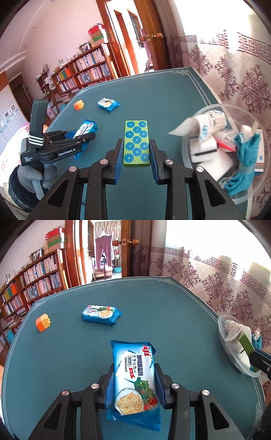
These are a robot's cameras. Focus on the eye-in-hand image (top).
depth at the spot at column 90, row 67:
1455 mm.
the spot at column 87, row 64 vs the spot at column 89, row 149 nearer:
The spot at column 89, row 149.
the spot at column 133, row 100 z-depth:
377 mm.
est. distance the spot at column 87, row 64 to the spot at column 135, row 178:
1798 mm.
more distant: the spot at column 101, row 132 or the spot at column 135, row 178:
The spot at column 101, row 132.
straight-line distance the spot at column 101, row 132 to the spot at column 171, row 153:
204 mm.
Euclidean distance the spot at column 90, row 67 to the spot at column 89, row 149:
1603 mm.
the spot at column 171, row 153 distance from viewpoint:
189 mm.
